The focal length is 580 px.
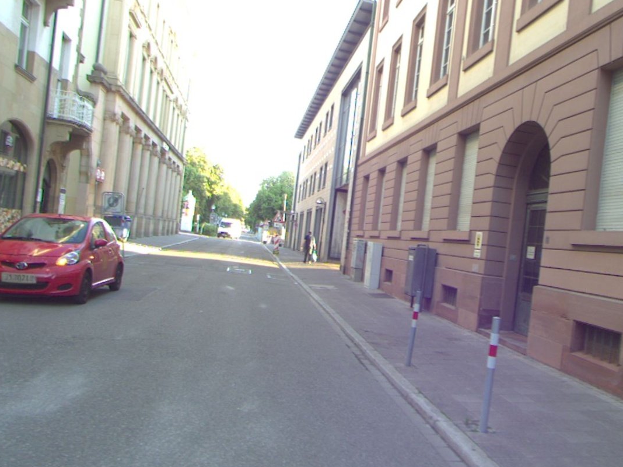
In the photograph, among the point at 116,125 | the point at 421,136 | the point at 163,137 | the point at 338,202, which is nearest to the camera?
the point at 421,136

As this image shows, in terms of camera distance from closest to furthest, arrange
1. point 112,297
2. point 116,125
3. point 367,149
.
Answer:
point 112,297 → point 367,149 → point 116,125

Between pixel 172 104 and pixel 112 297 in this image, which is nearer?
pixel 112 297

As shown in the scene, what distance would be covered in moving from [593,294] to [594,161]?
5.79ft

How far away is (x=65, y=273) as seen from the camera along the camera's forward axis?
9476 mm

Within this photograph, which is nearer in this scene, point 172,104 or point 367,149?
point 367,149

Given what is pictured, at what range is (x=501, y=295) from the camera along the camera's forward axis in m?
10.6

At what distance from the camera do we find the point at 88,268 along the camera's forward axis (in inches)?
395

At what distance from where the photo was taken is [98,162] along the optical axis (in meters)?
27.9

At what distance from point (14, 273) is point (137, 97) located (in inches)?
1067

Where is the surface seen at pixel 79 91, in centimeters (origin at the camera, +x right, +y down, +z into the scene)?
(-937, -553, 2480)

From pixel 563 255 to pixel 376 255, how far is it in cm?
1086

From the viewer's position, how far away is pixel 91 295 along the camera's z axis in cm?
1120

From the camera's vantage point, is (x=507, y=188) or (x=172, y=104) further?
(x=172, y=104)

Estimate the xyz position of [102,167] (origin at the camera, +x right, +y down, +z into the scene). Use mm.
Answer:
(-9900, -3020, 28958)

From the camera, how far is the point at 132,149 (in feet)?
119

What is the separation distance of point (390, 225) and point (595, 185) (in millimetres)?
10857

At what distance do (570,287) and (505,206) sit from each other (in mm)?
3228

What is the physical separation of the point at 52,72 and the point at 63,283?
13135 mm

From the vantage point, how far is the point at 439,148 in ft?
46.4

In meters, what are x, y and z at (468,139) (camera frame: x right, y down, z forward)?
(3.58, -2.04, 12.79)

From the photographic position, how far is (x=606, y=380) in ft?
21.5

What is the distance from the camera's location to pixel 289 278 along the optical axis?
73.1ft
